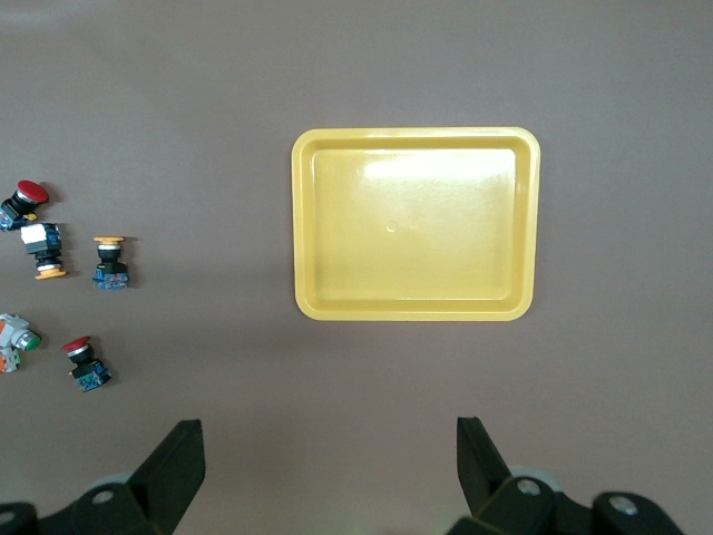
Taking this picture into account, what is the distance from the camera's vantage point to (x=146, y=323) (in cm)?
65.9

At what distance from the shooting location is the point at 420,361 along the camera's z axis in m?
0.644

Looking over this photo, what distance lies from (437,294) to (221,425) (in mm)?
395

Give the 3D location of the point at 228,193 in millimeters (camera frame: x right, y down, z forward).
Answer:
(-188, -110, 622)

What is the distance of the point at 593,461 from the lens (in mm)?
654

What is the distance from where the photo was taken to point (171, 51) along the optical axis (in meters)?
0.596

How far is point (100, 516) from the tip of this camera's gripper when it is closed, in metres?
0.083

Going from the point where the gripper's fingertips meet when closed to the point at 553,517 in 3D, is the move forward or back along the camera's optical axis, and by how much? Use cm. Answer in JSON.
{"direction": "back", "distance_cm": 6.8}

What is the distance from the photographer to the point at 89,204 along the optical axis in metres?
0.635

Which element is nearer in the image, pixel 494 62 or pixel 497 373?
pixel 494 62

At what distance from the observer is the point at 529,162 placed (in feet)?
1.883

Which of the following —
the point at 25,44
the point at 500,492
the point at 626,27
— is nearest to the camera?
the point at 500,492

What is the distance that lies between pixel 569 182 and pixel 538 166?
0.194 feet

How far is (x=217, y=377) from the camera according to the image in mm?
666

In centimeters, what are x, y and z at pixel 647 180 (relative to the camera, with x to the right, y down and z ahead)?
(39.7, -12.3, 58.8)

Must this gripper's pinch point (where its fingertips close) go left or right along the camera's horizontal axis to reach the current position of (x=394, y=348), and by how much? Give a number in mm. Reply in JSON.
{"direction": "right", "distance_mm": 64}

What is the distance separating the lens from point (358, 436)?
668mm

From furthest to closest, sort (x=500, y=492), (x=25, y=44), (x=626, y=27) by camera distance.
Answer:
(x=25, y=44), (x=626, y=27), (x=500, y=492)

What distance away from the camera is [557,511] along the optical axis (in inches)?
3.85

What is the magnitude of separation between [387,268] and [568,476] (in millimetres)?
430

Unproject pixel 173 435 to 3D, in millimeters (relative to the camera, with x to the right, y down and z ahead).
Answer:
(-58, 52, 134)

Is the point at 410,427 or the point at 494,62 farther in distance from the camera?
the point at 410,427

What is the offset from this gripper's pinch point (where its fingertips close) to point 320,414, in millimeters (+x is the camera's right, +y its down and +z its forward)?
(-49, 164, 502)

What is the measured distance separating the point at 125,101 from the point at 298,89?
0.250 metres

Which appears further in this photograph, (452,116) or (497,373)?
(497,373)

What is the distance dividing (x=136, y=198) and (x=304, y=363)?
1.144 ft

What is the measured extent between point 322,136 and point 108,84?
320mm
